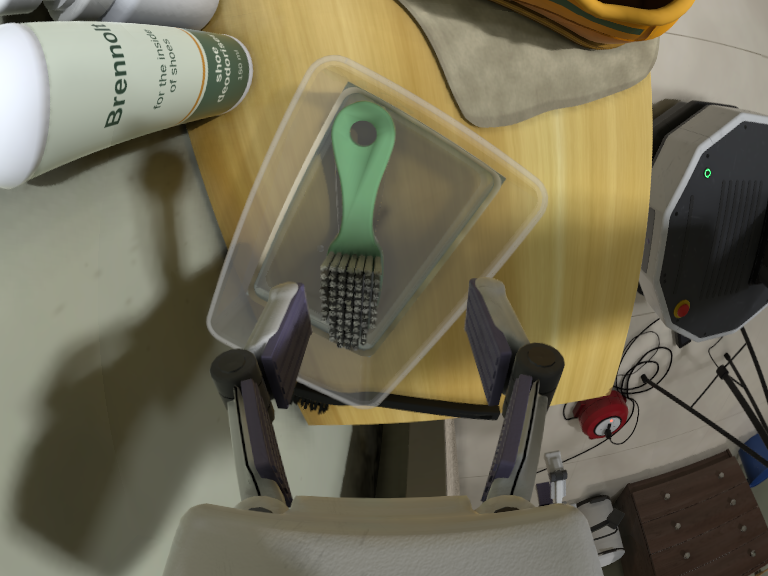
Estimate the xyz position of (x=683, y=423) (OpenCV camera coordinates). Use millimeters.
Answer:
(1377, 623, 1195)

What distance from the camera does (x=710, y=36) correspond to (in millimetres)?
486

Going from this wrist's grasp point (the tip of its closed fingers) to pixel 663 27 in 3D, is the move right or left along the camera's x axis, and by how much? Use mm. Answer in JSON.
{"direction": "right", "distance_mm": 117}

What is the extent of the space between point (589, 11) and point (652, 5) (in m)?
0.07

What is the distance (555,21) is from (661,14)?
6.4 centimetres

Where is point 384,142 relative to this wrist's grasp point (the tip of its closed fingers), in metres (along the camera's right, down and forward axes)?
(-0.001, -0.087, 0.041)

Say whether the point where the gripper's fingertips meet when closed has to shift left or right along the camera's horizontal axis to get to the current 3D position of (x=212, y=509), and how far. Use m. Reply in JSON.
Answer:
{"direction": "left", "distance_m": 0.030}

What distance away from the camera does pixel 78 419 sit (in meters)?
0.11

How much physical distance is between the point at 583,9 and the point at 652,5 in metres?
0.07

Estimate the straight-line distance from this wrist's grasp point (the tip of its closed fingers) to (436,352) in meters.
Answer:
0.14

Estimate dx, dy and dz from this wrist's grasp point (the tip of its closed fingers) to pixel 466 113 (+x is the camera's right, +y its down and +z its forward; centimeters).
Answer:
(4.3, -10.7, 4.2)

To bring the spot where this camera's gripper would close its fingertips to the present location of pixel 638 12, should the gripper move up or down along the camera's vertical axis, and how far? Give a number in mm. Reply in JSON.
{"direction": "up", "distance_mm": 122}

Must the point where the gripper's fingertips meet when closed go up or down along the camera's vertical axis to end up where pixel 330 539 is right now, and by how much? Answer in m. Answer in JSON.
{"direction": "down", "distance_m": 0.025}

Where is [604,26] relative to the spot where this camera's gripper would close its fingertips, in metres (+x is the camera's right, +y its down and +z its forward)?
(0.096, -0.128, -0.025)

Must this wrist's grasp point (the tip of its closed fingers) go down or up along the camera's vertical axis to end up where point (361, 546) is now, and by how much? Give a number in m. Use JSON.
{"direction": "down", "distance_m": 0.025}

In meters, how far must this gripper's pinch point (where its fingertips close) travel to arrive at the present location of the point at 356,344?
0.10

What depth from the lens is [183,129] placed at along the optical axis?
0.20 m

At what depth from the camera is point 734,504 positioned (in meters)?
1.03

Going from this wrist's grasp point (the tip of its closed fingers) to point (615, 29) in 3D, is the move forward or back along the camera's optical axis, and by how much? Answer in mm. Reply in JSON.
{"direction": "back", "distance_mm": 27}

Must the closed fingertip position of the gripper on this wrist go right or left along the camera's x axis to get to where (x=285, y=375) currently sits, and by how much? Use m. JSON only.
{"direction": "left", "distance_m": 0.033}
